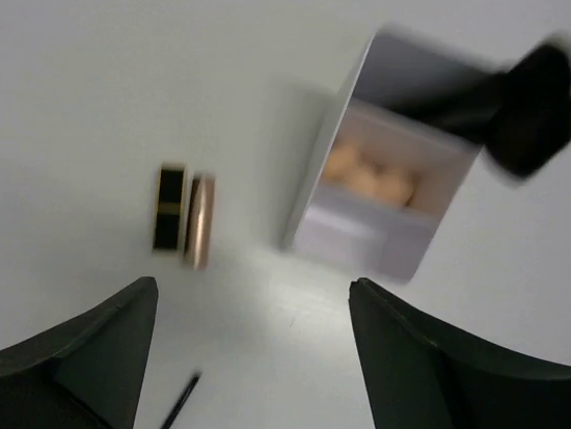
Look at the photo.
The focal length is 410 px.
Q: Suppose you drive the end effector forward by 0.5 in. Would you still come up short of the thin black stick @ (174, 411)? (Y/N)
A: Y.
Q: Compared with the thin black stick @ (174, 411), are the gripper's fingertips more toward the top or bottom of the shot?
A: Top.
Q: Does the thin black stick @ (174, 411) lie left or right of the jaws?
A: left
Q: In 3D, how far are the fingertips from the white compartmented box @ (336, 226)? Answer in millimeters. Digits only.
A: 236
